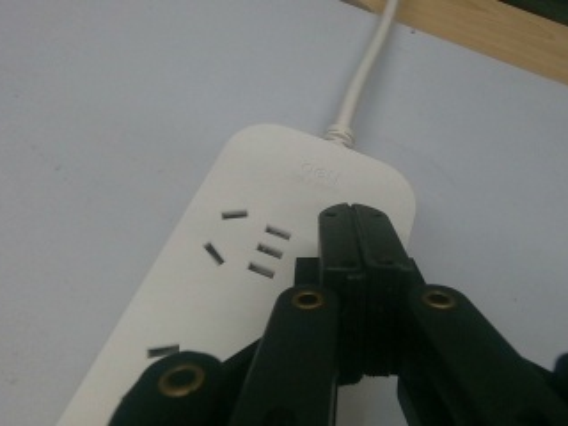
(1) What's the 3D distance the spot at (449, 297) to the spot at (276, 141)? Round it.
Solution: About 4 in, straight-line.
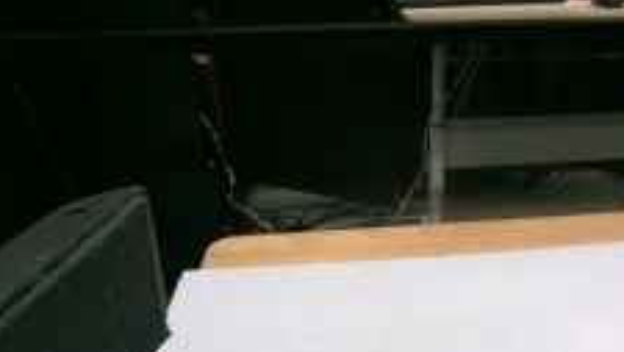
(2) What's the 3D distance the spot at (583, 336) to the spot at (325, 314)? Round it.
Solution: About 7 in, straight-line.
